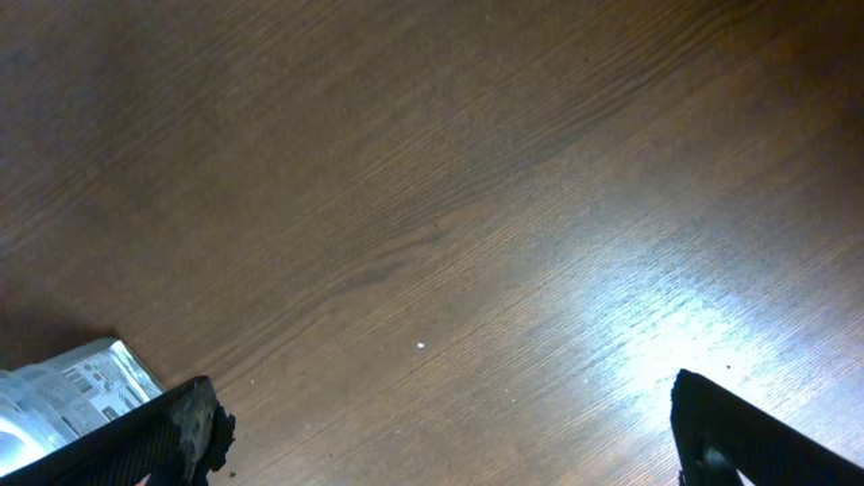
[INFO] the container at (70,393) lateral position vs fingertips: Left: 21.2 centimetres.
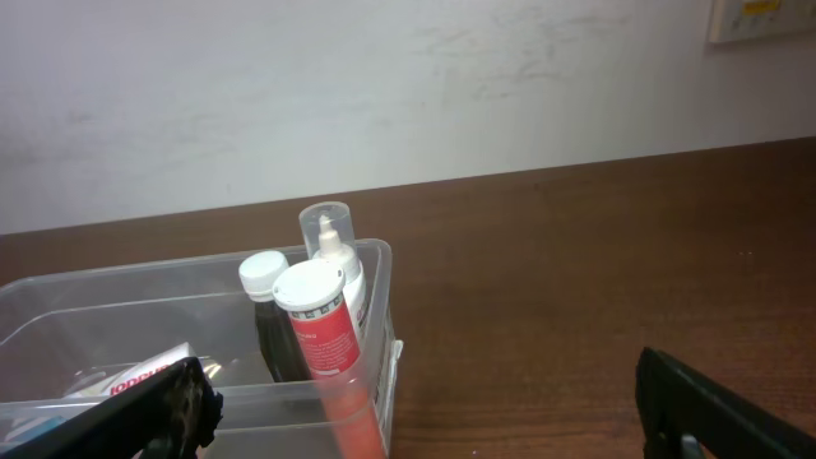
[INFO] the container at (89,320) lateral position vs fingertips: Left: 26.5 centimetres.
